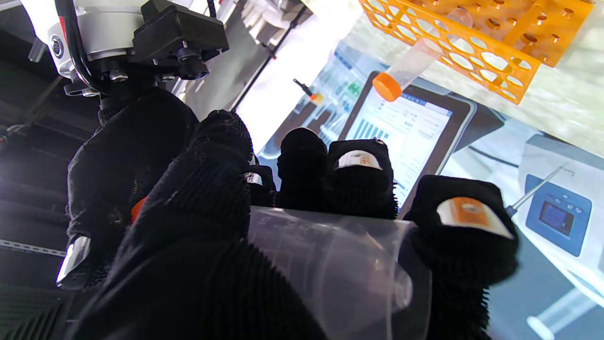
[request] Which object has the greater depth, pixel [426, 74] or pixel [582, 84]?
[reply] Pixel [426, 74]
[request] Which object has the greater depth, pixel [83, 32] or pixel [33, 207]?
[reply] Pixel [33, 207]
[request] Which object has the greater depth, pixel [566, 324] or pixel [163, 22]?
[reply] Pixel [566, 324]
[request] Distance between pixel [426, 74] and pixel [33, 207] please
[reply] Around 4337 mm
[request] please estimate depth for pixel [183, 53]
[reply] Around 145 mm
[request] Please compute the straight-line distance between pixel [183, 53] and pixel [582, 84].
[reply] Around 371 mm
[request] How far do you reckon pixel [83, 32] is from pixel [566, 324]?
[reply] Around 701 mm
